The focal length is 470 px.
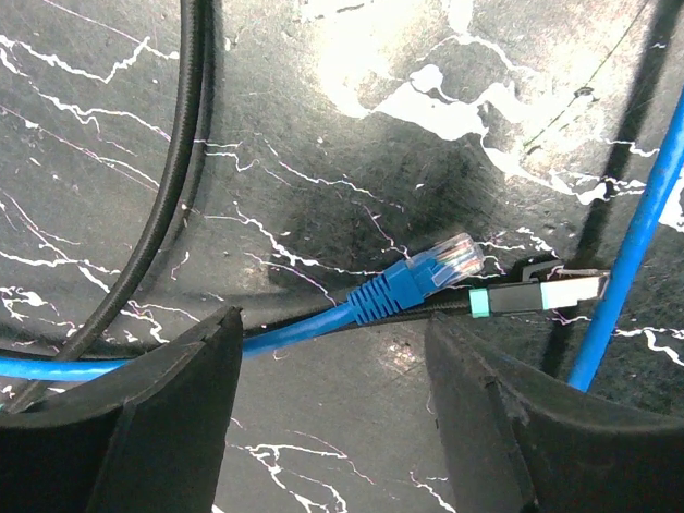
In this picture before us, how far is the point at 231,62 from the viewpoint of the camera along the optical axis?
0.141m

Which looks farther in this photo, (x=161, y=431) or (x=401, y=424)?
(x=401, y=424)

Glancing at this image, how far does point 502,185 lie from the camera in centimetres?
14.2

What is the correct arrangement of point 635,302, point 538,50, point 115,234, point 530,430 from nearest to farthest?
1. point 530,430
2. point 538,50
3. point 635,302
4. point 115,234

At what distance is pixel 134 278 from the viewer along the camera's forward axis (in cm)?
16.7

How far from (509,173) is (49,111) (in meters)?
0.150

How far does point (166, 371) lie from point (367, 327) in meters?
0.086

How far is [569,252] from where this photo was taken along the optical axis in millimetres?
145

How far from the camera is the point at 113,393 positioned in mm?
80

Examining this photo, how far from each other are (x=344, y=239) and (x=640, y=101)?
0.093 m

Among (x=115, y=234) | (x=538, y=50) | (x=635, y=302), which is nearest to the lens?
(x=538, y=50)

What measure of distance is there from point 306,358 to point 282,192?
63mm

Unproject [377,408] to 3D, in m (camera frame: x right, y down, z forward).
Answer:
(0.013, 0.058, 0.177)

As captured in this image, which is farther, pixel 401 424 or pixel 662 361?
pixel 401 424

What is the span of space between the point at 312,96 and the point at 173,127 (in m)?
0.045

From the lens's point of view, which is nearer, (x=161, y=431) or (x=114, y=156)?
(x=161, y=431)

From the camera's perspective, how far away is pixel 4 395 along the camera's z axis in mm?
206

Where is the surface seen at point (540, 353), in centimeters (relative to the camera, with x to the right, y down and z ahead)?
(6.7, 3.3, 15.9)

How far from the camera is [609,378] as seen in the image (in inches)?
6.22

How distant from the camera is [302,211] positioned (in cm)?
15.4

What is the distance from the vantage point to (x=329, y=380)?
0.578 feet

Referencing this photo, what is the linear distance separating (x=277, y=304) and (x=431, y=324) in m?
0.056

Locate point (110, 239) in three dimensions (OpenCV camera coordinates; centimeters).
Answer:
(-8.4, -0.6, 16.9)
